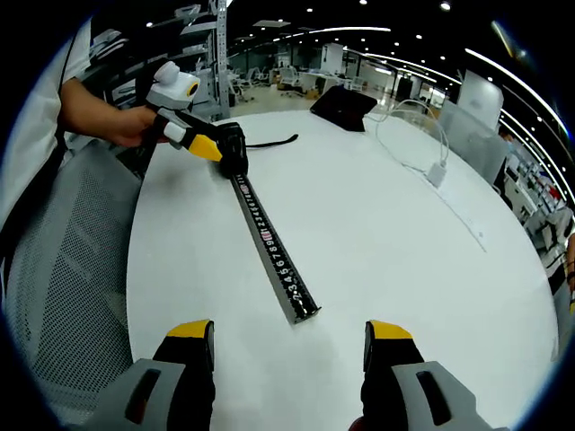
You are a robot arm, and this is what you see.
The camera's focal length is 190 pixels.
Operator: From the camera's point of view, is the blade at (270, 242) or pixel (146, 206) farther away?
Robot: The farther one is pixel (146, 206).
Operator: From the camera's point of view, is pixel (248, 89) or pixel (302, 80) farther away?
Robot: The farther one is pixel (248, 89).
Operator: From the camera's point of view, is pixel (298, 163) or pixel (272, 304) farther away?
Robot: The farther one is pixel (298, 163).
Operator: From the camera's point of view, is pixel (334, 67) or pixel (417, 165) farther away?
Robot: The farther one is pixel (334, 67).
